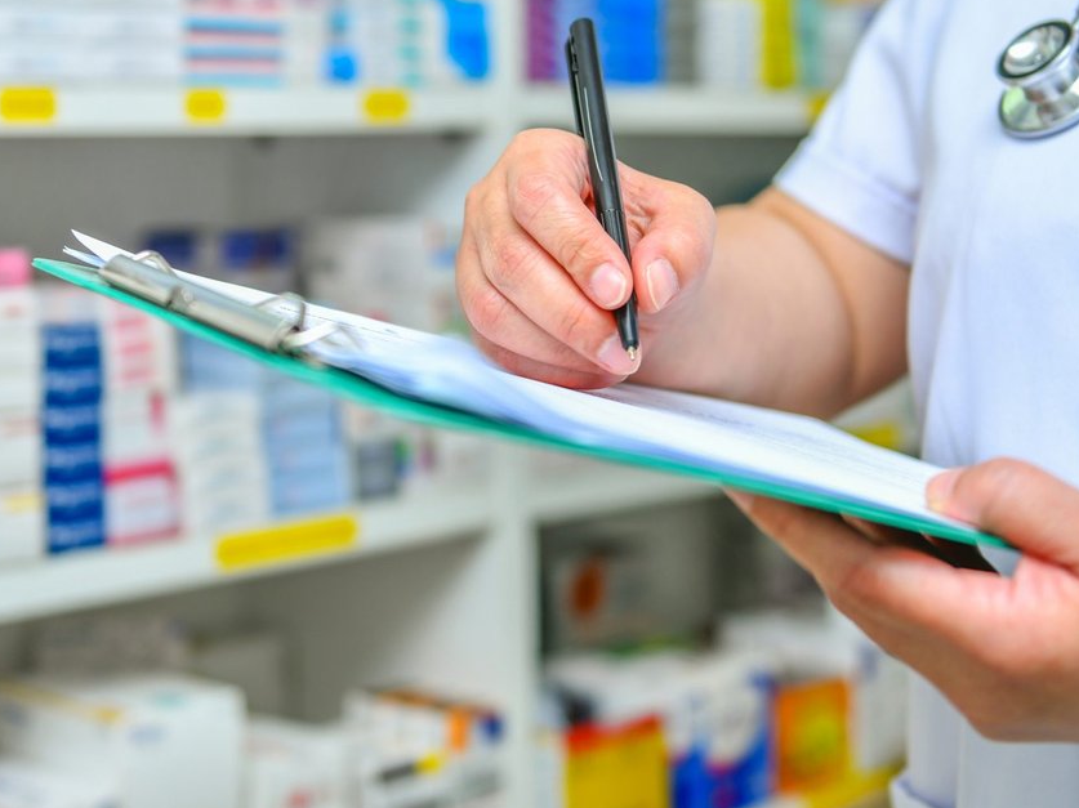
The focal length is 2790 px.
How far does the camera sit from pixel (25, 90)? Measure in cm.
around 153.7 centimeters
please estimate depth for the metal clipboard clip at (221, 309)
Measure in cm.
around 88.5 centimeters
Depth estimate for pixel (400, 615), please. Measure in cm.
around 188.7 centimeters
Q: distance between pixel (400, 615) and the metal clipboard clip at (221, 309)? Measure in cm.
around 103.3 centimeters
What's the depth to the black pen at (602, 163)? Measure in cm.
around 100.4 centimeters
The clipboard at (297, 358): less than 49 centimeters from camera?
no
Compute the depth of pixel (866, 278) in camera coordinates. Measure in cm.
around 117.3 centimeters
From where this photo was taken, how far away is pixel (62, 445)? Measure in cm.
around 158.0 centimeters
